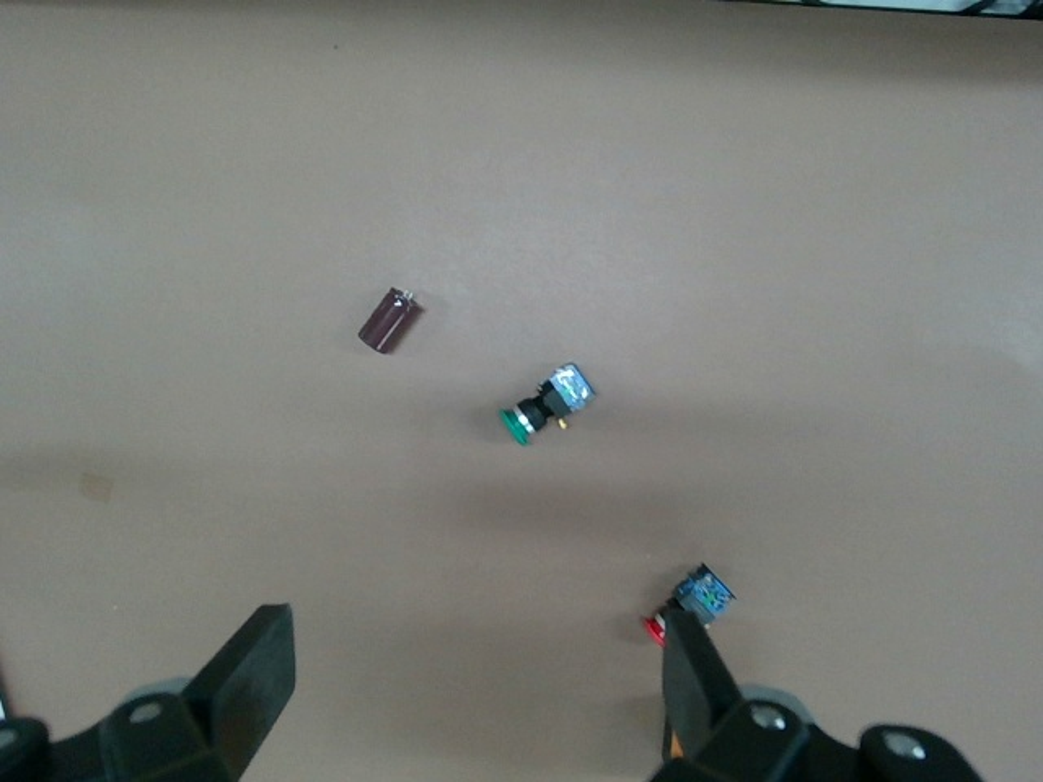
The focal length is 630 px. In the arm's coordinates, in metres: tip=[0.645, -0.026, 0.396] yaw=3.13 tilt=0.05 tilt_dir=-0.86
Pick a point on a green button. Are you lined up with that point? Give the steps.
Green button: at (545, 404)
Going straight down, the gripper lands at: (523, 430)
Gap right in the picture ≈ 0.018 m
Gap up in the picture ≈ 0.021 m
Picture right, in the arm's axes = (cos(yaw), sin(yaw)) = (cos(3.13), sin(3.13)) = (-1.000, 0.012)
Picture up, in the arm's axes = (-sin(yaw), cos(yaw)) = (-0.012, -1.000)
Move = gap right * picture right + gap up * picture up = 0.018 * (-1.000, 0.012) + 0.021 * (-0.012, -1.000) = (-0.018, -0.021) m
New position = tip + move = (0.645, -0.026) + (-0.018, -0.021) = (0.627, -0.047) m
Length of the move = sqrt((-0.018)^2 + (-0.021)^2) = 0.028 m
Lined up (within 0.02 m)? 0.028 >= 0.02, so no
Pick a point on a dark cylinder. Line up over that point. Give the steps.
Dark cylinder: at (390, 318)
Going straight down, the gripper lands at: (523, 430)
Gap right in the picture ≈ -0.111 m
Gap up in the picture ≈ 0.095 m
Picture right, in the arm's axes = (cos(yaw), sin(yaw)) = (cos(3.13), sin(3.13)) = (-1.000, 0.012)
Picture up, in the arm's axes = (-sin(yaw), cos(yaw)) = (-0.012, -1.000)
Move = gap right * picture right + gap up * picture up = -0.111 * (-1.000, 0.012) + 0.095 * (-0.012, -1.000) = (0.110, -0.096) m
New position = tip + move = (0.645, -0.026) + (0.110, -0.096) = (0.755, -0.122) m
Length of the move = sqrt(0.110^2 + (-0.096)^2) = 0.146 m
Lined up to begin with (within 0.02 m)? 0.146 >= 0.02, so no
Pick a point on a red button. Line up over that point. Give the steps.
Red button: at (704, 593)
Going straight down, the gripper lands at: (523, 430)
Gap right in the picture ≈ 0.155 m
Gap up in the picture ≈ -0.145 m
Picture right, in the arm's axes = (cos(yaw), sin(yaw)) = (cos(3.13), sin(3.13)) = (-1.000, 0.012)
Picture up, in the arm's axes = (-sin(yaw), cos(yaw)) = (-0.012, -1.000)
Move = gap right * picture right + gap up * picture up = 0.155 * (-1.000, 0.012) + (-0.145) * (-0.012, -1.000) = (-0.153, 0.147) m
New position = tip + move = (0.645, -0.026) + (-0.153, 0.147) = (0.492, 0.121) m
Length of the move = sqrt((-0.153)^2 + 0.147^2) = 0.212 m
Lined up to begin with (within 0.02 m)? 0.212 >= 0.02, so no
